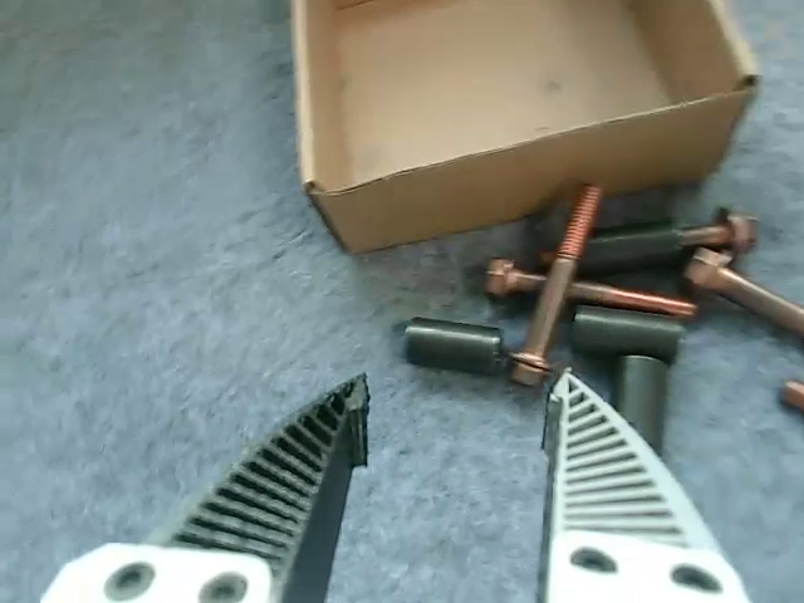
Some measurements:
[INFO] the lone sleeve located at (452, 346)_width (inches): 0.7
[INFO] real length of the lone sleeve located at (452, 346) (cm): 3.7
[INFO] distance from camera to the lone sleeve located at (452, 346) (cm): 20.2
